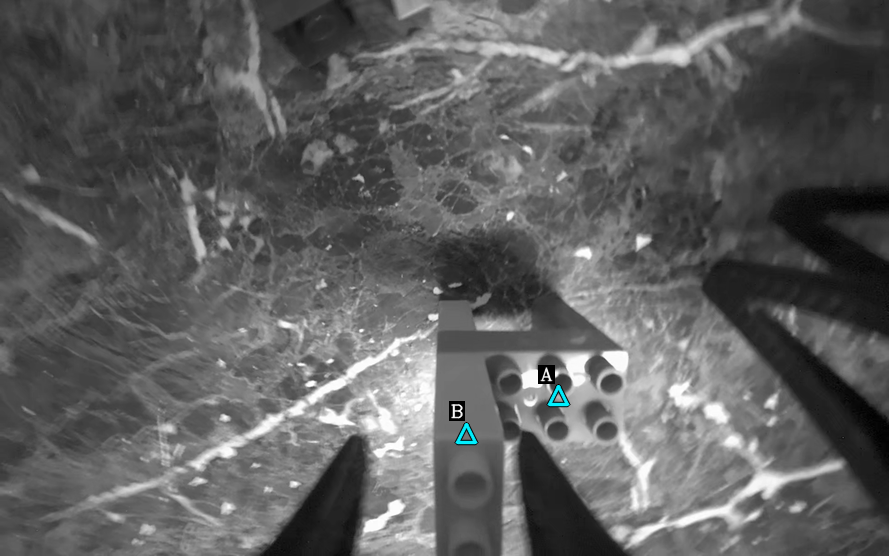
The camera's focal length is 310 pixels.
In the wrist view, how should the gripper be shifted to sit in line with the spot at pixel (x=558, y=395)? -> right by 39mm; up by 8mm
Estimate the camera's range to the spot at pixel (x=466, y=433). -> around 67mm
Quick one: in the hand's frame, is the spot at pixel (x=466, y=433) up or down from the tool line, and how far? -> up by 28mm
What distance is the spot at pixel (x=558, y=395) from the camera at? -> around 101mm
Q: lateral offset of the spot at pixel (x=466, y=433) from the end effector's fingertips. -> right by 6mm
